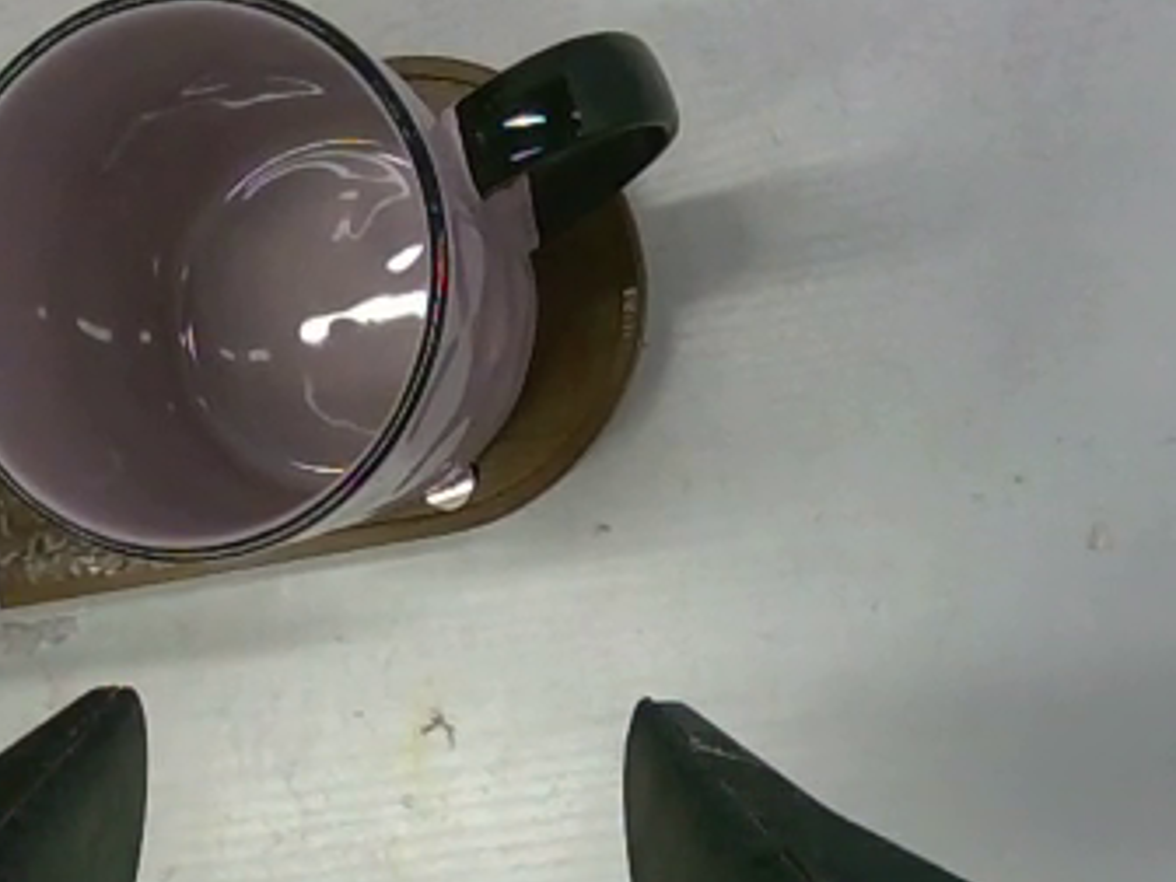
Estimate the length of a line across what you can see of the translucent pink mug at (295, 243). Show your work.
True span ≈ 7.8 cm
Opposite edges: (257, 548), (323, 24)
Apparent span = √((323 - 257)² + (548 - 24)²) = 528 px
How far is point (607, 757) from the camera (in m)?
0.313
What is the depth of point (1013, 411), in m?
0.282
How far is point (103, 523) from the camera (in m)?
0.217
